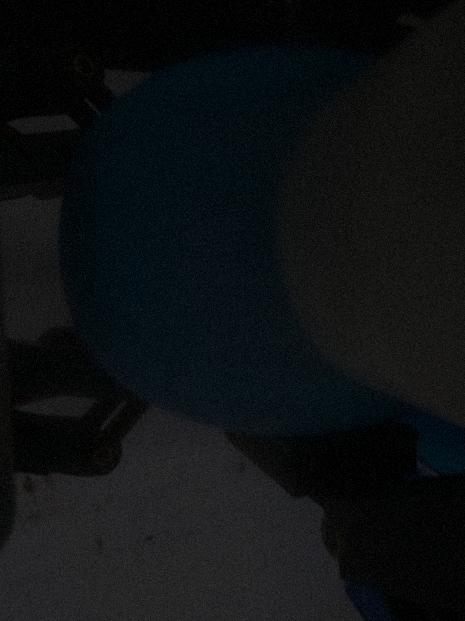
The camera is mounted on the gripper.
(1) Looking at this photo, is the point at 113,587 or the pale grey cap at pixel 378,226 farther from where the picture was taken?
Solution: the point at 113,587
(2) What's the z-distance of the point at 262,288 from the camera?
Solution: about 3.0 inches
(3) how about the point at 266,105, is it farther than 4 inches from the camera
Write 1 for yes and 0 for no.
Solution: 0
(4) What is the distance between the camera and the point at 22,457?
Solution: about 3.6 inches
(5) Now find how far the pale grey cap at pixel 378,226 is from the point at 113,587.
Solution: about 12.2 inches
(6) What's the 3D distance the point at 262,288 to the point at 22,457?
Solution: about 2.5 inches
